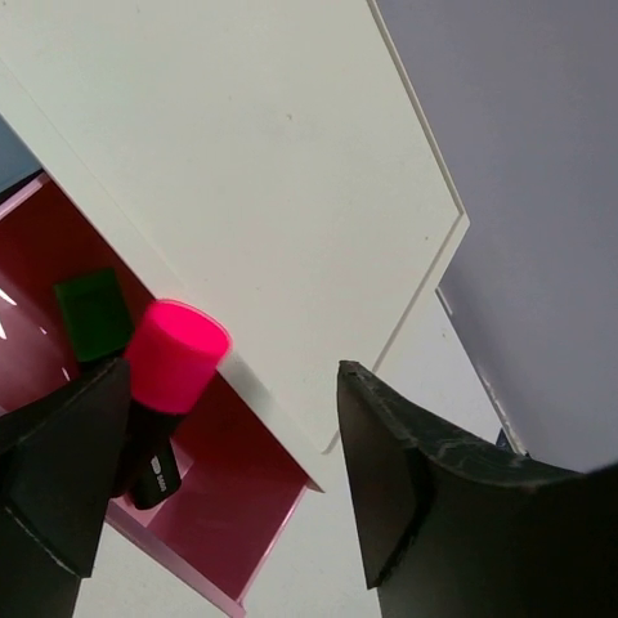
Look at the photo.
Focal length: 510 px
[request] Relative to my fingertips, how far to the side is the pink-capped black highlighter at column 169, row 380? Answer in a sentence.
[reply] To line the gripper up with the pink-capped black highlighter at column 169, row 380, it needs to move 1.8 centimetres left.
